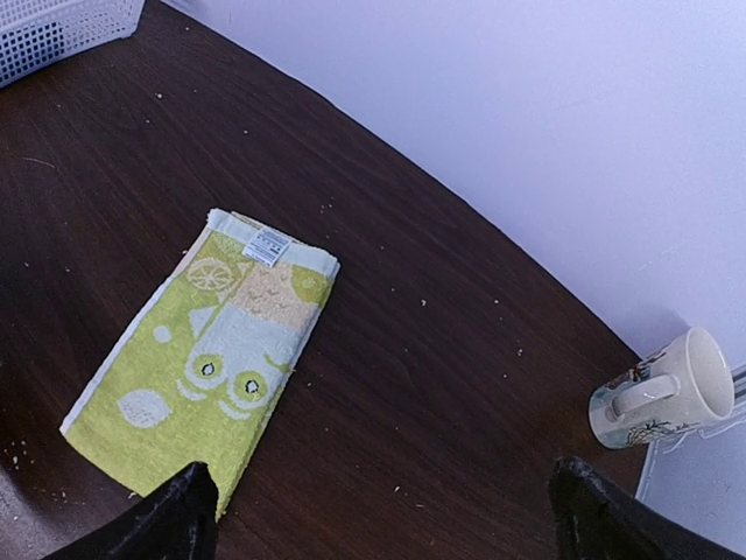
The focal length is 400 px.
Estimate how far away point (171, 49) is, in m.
0.476
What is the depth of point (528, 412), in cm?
34.5
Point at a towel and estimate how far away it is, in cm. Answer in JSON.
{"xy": [188, 387], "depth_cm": 25.3}
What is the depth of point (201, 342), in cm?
27.5
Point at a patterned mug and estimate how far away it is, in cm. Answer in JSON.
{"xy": [677, 391], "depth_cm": 25.3}
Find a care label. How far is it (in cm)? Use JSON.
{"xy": [268, 245], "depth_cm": 33.2}
